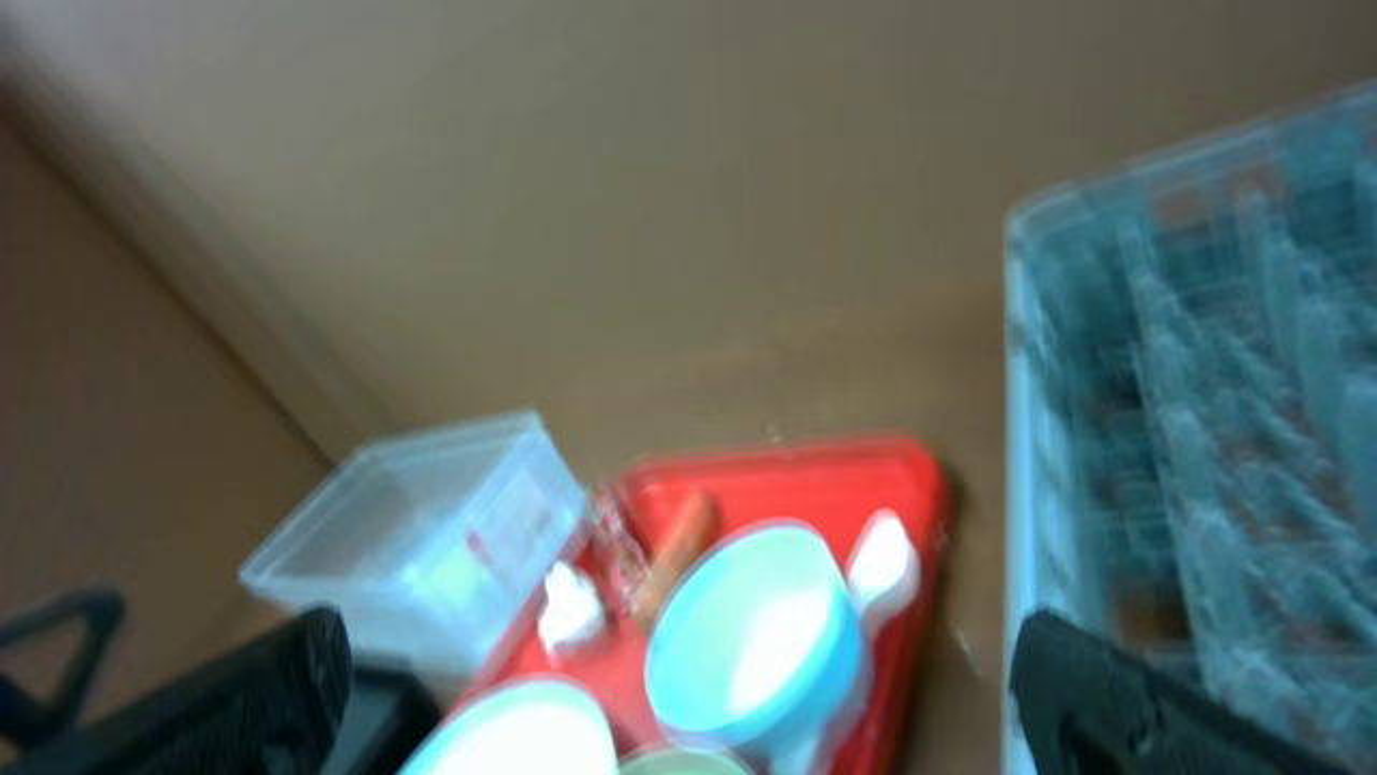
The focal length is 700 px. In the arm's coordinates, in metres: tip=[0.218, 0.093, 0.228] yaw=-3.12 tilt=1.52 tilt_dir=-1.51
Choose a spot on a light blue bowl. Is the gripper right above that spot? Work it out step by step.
Light blue bowl: at (758, 657)
Spot straight below the gripper: below the image
Gap right in the image ≈ -0.085 m
Gap up in the image ≈ 0.206 m
Image right, in the arm's axes = (cos(yaw), sin(yaw)) = (cos(-3.12), sin(-3.12)) = (-1.000, -0.022)
Image up, in the arm's axes = (-sin(yaw), cos(yaw)) = (0.022, -1.000)
Move = gap right * image right + gap up * image up = -0.085 * (-1.000, -0.022) + 0.206 * (0.022, -1.000) = (0.090, -0.204) m
New position = tip + move = (0.218, 0.093) + (0.090, -0.204) = (0.308, -0.111) m
Distance to move = sqrt(0.090^2 + (-0.204)^2) = 0.223 m
Lined up (within 0.02 m)? 0.223 >= 0.02, so no
